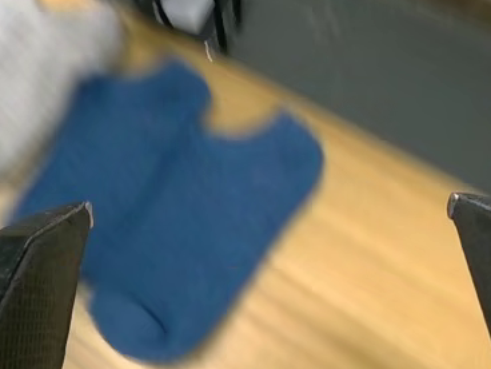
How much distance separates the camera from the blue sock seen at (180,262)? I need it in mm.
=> 288 mm
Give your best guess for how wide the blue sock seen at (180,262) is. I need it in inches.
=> 2.9 in
